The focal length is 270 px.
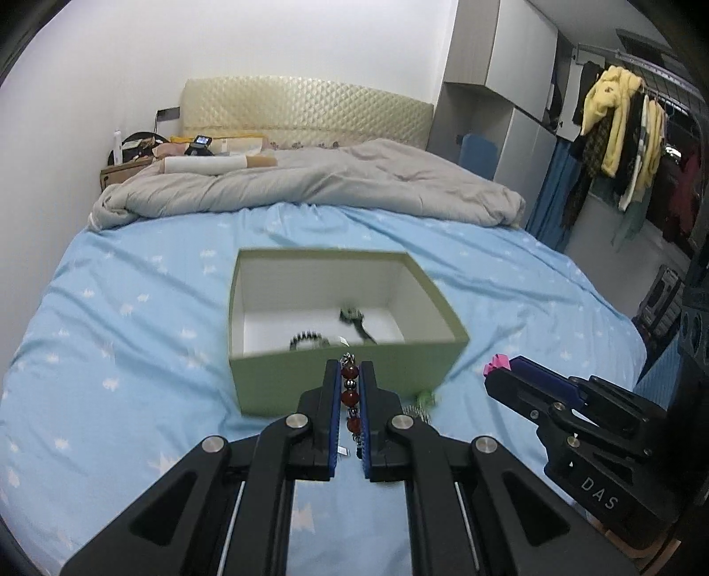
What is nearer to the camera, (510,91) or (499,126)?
(510,91)

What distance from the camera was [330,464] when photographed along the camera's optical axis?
68mm

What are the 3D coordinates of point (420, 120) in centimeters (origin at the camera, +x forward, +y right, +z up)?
(167.4, 53.8, 131.3)

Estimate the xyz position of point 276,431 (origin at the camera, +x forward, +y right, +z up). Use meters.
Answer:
(0.075, -0.022, -0.041)

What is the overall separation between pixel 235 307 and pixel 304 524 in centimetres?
24.4

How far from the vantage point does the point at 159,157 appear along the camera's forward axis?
1.029 m

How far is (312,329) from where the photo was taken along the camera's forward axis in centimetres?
39.1

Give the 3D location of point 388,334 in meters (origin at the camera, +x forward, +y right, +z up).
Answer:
(0.409, 0.061, -0.056)

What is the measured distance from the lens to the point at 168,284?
40.1 cm

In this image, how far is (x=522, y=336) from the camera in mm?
450

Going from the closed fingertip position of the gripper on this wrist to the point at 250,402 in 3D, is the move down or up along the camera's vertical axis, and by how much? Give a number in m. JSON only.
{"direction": "down", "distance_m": 0.068}

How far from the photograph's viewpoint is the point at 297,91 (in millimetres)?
1349

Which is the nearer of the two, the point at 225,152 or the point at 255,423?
the point at 255,423

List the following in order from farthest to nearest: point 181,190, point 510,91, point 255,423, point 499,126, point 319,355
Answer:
point 499,126 > point 510,91 > point 181,190 > point 255,423 > point 319,355

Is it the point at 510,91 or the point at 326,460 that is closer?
the point at 326,460

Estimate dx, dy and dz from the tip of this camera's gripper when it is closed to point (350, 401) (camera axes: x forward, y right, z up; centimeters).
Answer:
(-1.9, 0.1, -1.0)

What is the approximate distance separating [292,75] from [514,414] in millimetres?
1991

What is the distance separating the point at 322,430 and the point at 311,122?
186.3 cm

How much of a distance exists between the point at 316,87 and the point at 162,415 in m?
1.863

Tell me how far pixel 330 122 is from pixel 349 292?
5.264 feet

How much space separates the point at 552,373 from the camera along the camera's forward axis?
12.6 centimetres

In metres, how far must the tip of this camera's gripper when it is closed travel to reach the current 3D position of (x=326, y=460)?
0.064

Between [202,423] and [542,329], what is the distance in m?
0.626

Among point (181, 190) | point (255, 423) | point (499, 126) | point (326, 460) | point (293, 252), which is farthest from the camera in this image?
point (499, 126)

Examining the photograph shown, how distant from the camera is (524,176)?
5.745 ft

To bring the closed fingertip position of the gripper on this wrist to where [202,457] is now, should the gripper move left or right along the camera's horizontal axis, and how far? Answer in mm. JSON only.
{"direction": "left", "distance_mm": 41}

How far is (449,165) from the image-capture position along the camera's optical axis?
3.756 ft
